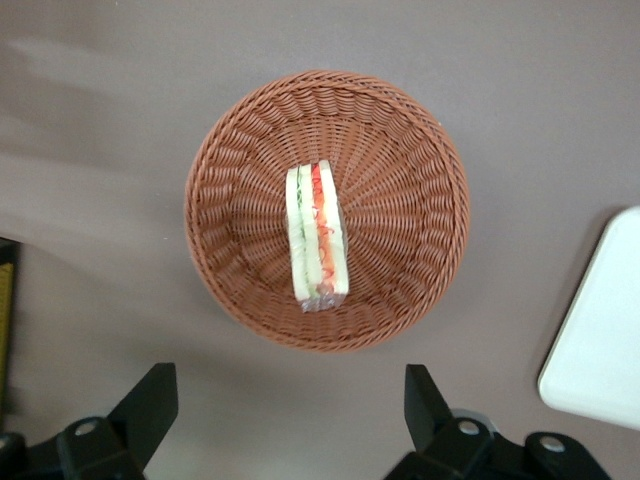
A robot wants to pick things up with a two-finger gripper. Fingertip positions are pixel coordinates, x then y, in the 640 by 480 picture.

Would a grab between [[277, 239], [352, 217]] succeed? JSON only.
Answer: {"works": true}

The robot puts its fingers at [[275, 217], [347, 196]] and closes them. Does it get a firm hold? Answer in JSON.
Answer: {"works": true}

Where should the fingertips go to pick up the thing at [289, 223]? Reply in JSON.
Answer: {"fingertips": [[275, 275], [366, 248]]}

